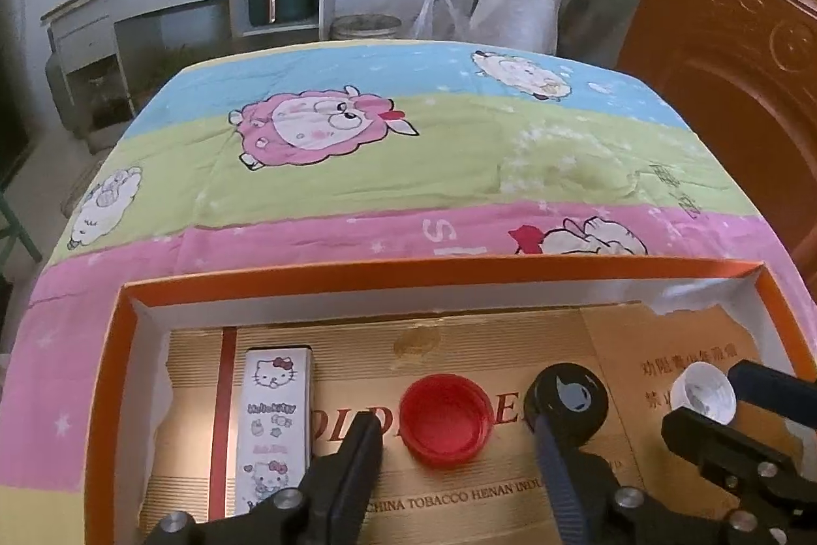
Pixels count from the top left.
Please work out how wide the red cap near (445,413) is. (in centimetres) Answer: 3.0 centimetres wide.
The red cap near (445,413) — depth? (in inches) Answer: I'd estimate 5.2 inches.
